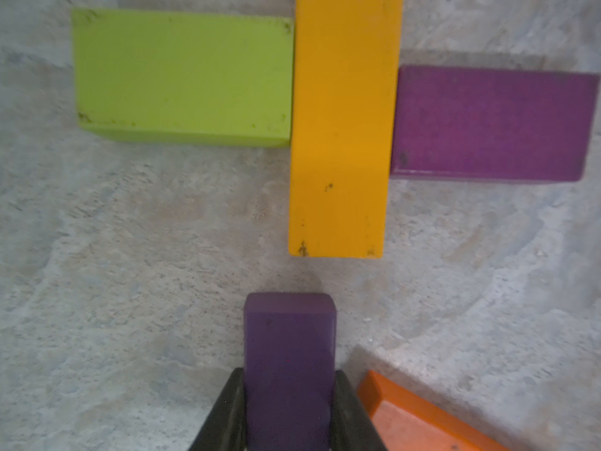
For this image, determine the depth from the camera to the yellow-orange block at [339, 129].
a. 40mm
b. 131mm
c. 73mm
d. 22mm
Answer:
c
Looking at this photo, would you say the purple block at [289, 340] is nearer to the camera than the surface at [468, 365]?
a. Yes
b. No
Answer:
a
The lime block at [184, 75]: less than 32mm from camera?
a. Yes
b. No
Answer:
b
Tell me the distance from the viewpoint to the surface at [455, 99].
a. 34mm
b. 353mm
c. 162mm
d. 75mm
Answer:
d
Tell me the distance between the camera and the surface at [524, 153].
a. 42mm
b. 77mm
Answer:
b
